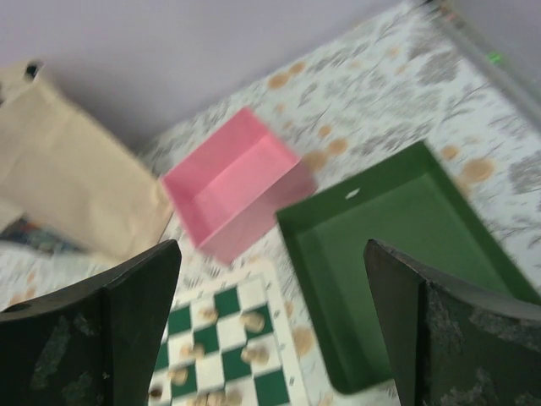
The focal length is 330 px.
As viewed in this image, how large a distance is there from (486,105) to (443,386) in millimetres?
427

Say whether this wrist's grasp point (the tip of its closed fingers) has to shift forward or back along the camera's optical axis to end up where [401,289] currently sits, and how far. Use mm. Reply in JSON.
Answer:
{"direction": "back", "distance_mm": 40}

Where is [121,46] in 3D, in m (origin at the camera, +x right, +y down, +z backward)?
(-0.243, -0.255, -0.521)

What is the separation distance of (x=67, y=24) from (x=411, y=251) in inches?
22.25

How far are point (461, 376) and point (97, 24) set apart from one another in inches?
23.68

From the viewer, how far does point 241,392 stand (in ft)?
1.210

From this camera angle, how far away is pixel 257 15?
0.530 meters

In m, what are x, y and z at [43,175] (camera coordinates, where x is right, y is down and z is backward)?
(-0.281, -0.038, -0.399)

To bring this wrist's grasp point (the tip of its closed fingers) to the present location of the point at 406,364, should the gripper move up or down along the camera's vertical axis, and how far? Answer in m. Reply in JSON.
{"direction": "down", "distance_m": 0.032}

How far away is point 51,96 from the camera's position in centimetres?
38.6

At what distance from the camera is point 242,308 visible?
416mm

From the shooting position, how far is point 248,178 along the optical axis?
1.669 feet

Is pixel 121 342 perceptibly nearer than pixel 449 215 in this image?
Yes

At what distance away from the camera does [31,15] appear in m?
0.461

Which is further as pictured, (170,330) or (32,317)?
(170,330)

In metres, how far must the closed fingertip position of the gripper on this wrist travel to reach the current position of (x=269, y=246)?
0.294

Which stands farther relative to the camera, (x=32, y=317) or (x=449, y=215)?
(x=449, y=215)

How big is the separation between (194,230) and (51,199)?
18.0 cm

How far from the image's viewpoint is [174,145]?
632 mm

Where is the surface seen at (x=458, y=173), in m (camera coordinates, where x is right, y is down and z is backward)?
(0.214, -0.038, -0.381)

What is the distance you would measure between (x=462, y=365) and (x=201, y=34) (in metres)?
0.582

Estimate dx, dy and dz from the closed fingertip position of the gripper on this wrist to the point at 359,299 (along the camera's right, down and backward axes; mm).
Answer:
(96, 82, -212)

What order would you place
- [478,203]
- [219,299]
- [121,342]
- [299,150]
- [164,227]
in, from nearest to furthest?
[121,342], [478,203], [219,299], [299,150], [164,227]

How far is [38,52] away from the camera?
1.639 feet

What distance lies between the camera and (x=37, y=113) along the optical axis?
38.3 centimetres

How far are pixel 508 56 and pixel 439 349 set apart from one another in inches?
19.24

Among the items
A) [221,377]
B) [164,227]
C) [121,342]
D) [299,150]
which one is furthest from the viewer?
[164,227]
